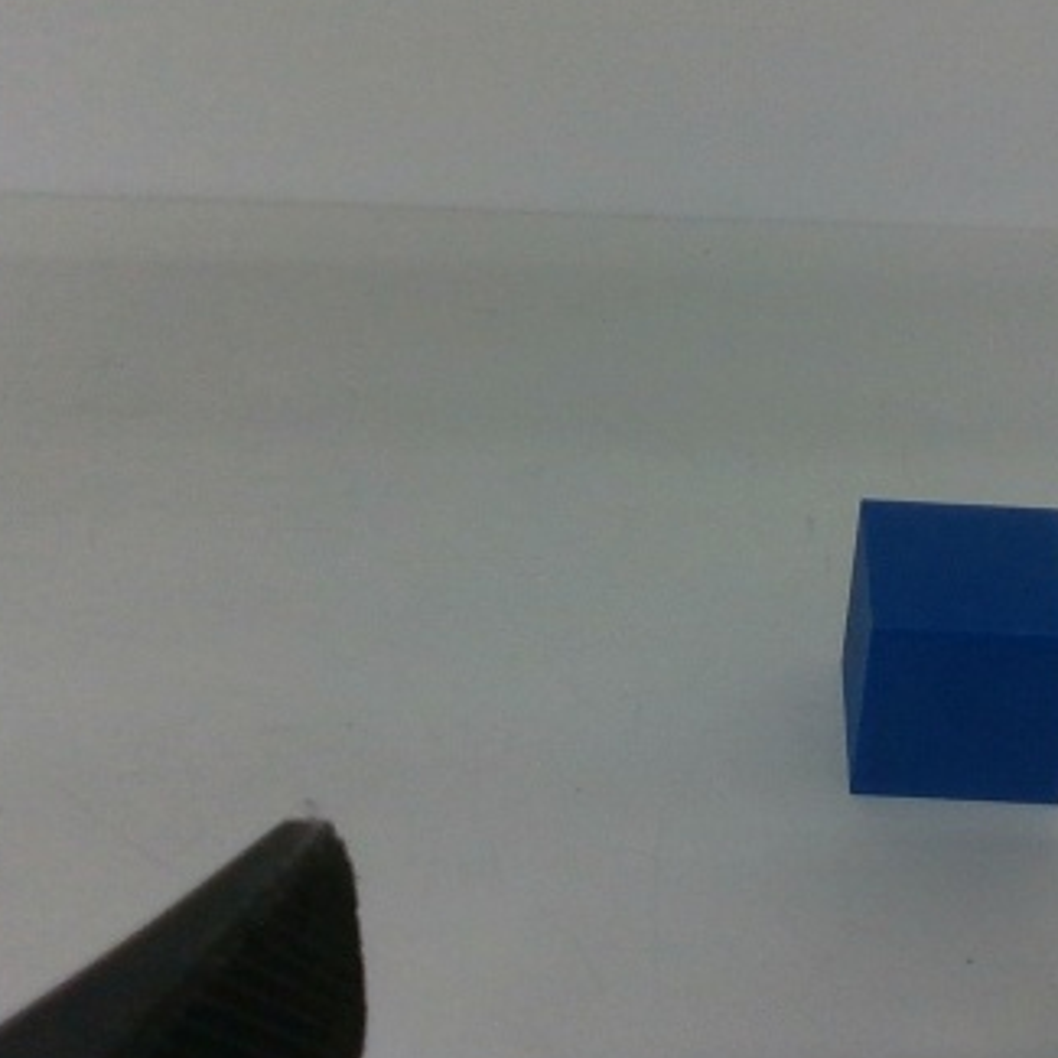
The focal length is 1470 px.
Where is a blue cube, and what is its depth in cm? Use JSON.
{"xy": [971, 646], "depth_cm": 30.6}
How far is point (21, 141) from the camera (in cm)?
58.7
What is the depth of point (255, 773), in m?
0.330
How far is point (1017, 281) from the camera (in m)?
0.581
